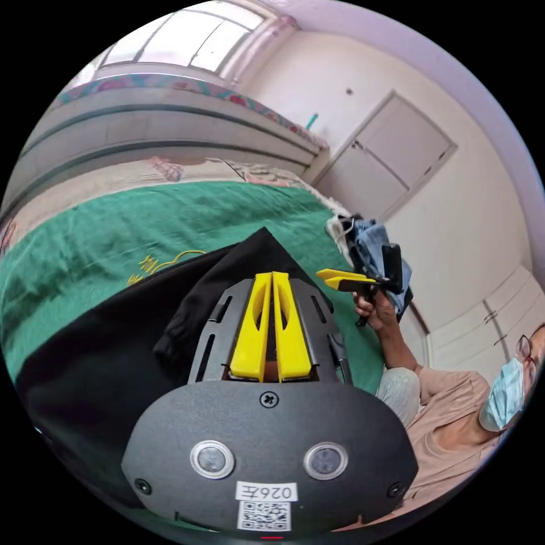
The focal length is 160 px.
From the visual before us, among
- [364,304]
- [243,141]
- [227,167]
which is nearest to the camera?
[364,304]

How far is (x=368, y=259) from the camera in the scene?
718 mm

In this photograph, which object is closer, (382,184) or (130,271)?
(130,271)

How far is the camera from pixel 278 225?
63.9cm

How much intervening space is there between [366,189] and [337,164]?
29.23 inches

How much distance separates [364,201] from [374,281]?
3109 mm

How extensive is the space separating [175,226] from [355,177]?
3281 mm

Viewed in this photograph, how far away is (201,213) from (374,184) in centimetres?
321.1

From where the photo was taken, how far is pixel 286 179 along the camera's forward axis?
108.1cm

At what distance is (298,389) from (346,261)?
0.814 metres

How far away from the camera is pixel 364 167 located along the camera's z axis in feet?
7.427

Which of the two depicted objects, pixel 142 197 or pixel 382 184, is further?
pixel 382 184

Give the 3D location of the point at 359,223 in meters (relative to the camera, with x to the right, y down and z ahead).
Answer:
(0.489, -0.310, 0.808)

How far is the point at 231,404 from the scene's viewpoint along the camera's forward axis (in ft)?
0.147

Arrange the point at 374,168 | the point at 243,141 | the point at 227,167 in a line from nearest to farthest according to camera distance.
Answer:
the point at 227,167
the point at 243,141
the point at 374,168

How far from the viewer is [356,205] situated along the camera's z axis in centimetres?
275.1

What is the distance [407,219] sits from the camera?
2.252 m

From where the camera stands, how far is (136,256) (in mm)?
289

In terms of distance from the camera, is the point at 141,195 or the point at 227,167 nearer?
the point at 141,195

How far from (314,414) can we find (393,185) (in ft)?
11.330

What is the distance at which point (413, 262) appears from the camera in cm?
246.0

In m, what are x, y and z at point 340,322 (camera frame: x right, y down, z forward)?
(0.227, 0.153, 0.503)

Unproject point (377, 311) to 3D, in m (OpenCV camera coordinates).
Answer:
(0.290, 0.096, 0.386)
